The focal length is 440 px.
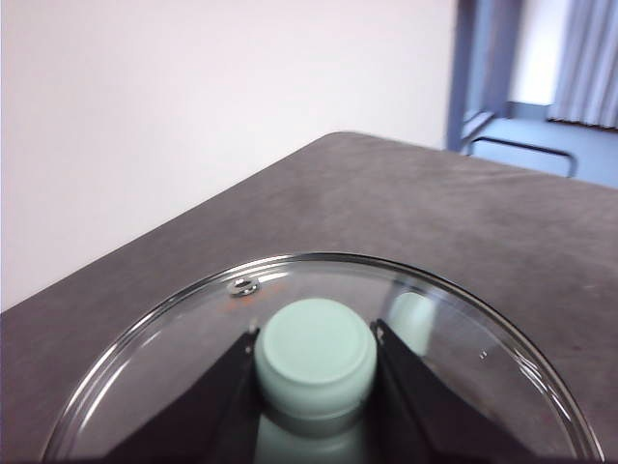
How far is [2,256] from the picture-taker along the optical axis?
483 mm

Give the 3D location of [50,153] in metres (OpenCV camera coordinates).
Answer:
(-0.296, -0.088, 0.492)

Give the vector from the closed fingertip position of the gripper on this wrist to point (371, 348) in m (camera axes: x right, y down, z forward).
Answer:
(0.013, 0.000, -0.033)

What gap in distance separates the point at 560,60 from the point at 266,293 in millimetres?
3370

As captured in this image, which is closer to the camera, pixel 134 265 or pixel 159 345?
pixel 159 345

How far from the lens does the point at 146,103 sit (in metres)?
0.566

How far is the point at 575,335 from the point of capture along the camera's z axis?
440 millimetres

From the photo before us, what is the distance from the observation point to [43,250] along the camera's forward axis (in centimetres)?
51.8

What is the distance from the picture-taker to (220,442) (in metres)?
0.077

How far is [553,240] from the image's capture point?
57.5cm

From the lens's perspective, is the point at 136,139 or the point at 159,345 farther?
the point at 136,139

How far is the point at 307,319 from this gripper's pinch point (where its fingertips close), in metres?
0.026

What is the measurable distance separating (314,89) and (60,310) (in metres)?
0.563

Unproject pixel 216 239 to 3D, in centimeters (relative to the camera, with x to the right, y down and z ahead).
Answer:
(-13.7, 0.9, 60.3)

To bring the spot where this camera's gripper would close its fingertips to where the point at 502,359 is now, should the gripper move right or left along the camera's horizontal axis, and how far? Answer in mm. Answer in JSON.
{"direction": "right", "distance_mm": 68}

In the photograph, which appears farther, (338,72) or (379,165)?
(338,72)

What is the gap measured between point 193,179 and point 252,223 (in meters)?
0.119

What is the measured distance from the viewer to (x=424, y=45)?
1127 mm

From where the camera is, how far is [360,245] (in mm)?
582

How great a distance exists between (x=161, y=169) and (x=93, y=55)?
0.544 feet

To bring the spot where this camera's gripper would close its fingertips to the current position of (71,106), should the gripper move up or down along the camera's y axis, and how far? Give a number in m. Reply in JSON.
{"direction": "up", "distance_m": 0.168}

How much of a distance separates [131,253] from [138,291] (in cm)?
8.5

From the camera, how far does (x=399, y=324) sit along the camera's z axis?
16.7cm

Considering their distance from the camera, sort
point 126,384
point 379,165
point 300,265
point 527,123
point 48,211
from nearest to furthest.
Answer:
point 126,384 < point 300,265 < point 48,211 < point 379,165 < point 527,123

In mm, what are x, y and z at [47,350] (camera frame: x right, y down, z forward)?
(-274, 121, 450)

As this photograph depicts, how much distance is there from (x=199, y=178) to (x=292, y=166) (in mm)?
181

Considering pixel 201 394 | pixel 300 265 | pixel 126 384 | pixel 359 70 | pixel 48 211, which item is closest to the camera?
pixel 201 394
